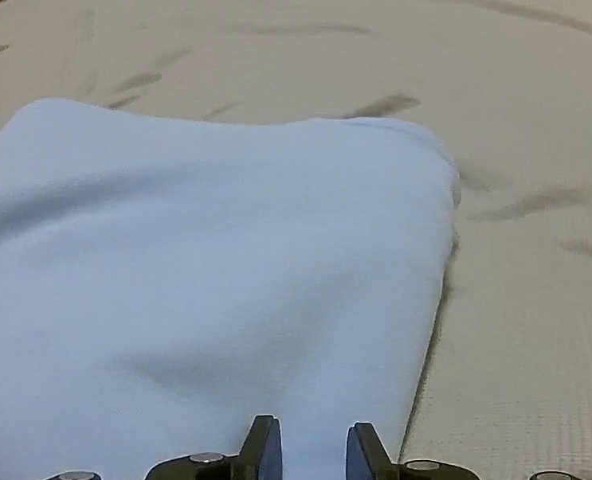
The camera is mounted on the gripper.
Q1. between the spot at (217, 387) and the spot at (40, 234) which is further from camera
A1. the spot at (40, 234)

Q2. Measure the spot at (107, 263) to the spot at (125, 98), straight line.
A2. 13.1 inches

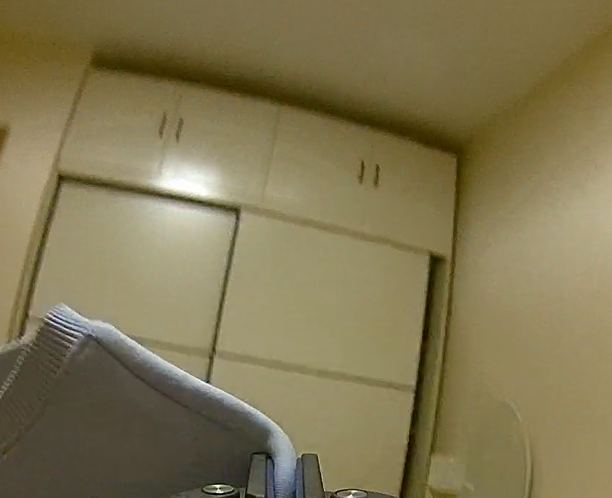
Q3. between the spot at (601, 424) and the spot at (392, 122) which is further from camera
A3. the spot at (392, 122)

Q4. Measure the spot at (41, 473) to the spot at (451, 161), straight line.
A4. 103.2 inches

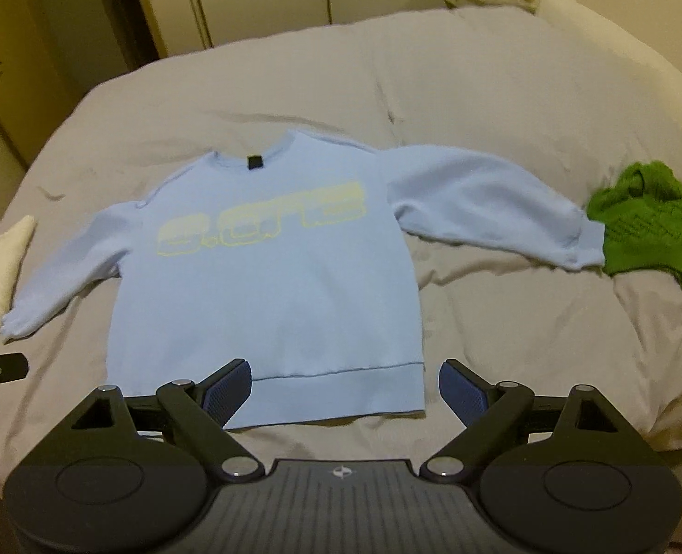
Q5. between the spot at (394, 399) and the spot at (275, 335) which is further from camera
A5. the spot at (275, 335)

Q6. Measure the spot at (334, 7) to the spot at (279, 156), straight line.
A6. 66.2 inches

